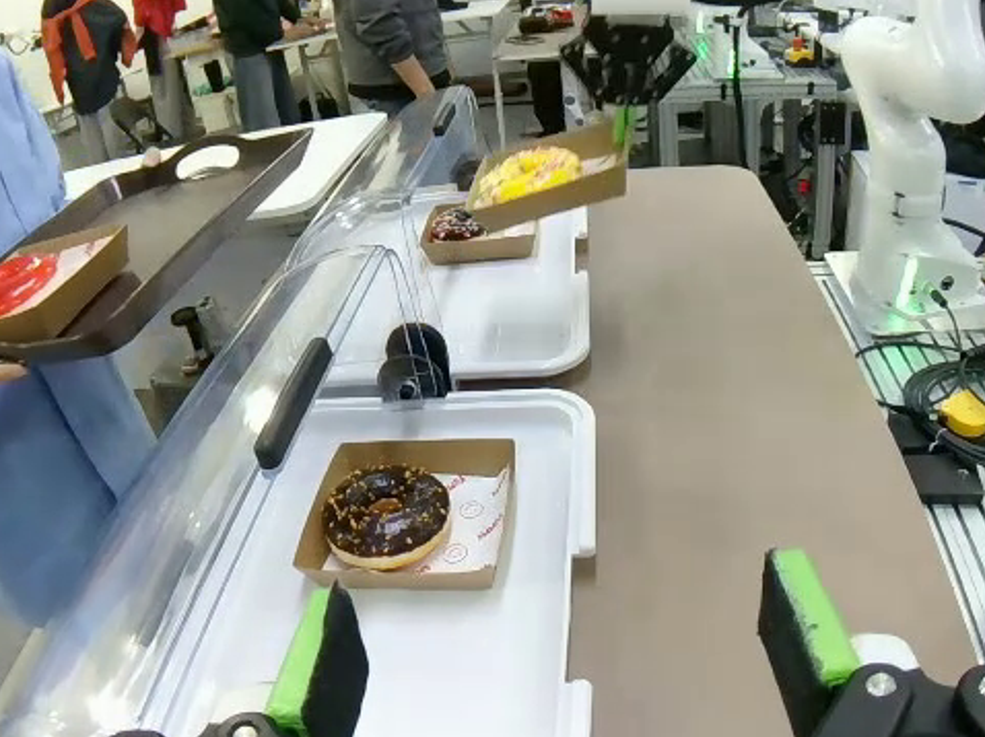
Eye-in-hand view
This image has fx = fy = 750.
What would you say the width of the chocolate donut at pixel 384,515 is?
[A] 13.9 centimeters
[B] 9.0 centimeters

[B] 9.0 centimeters

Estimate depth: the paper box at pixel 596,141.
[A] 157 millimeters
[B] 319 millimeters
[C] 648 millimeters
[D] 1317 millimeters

[C] 648 millimeters

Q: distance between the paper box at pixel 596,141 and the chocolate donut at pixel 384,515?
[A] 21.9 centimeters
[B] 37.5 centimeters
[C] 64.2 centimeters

[B] 37.5 centimeters

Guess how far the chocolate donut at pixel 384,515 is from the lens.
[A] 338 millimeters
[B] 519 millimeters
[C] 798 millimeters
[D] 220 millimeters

[B] 519 millimeters

